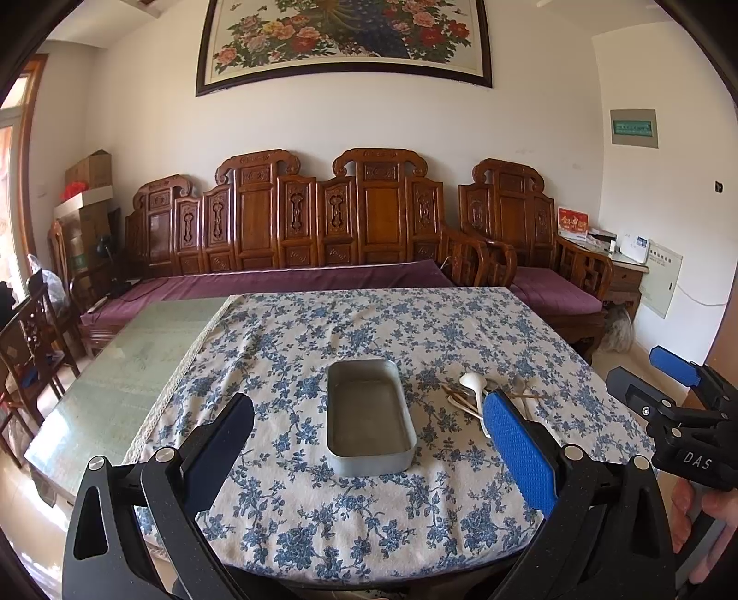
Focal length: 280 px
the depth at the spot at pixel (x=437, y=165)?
The spot at pixel (x=437, y=165) is at a depth of 1.45 m.
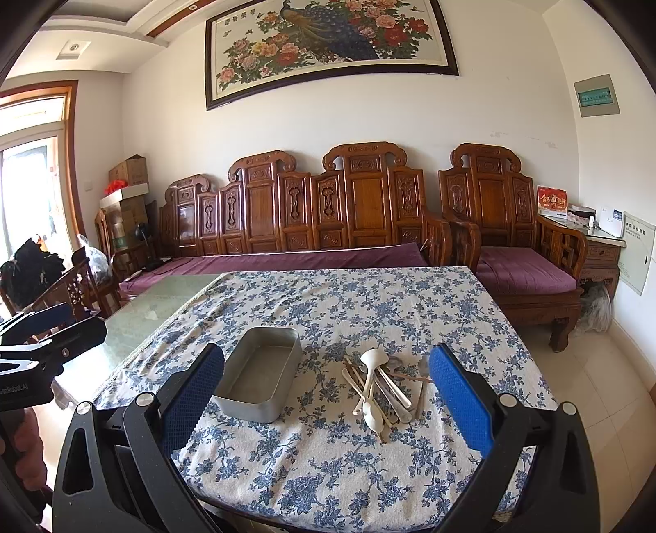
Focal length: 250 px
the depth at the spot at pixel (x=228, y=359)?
The spot at pixel (x=228, y=359) is at a depth of 0.44 m.
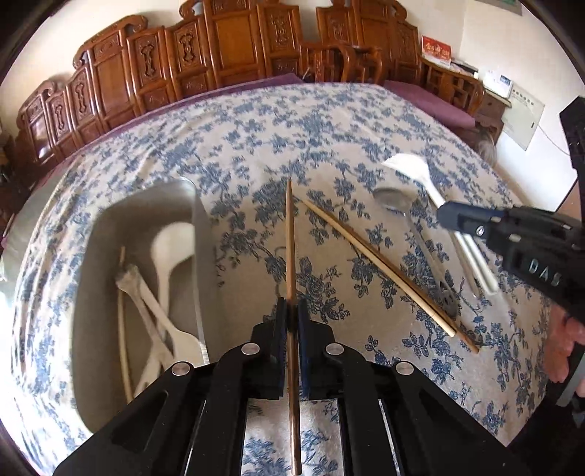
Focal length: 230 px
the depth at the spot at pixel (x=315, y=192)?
The spot at pixel (x=315, y=192) is at a depth of 0.24 m.
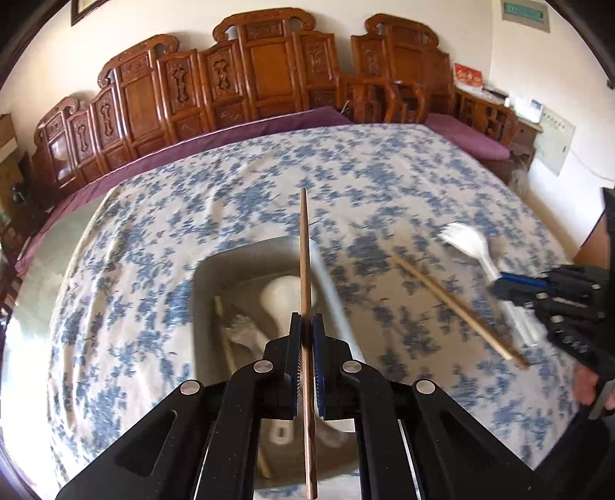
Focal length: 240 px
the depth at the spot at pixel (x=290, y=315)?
The spot at pixel (x=290, y=315) is at a depth of 0.22 m.
